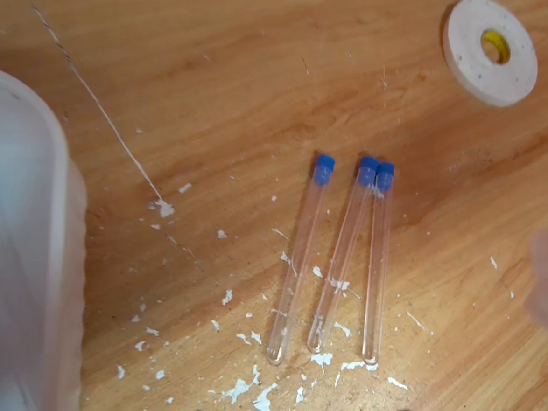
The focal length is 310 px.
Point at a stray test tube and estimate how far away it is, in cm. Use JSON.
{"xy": [388, 170], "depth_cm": 27.6}
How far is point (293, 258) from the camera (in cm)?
25.1
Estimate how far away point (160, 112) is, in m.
0.244
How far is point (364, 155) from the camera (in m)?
0.288
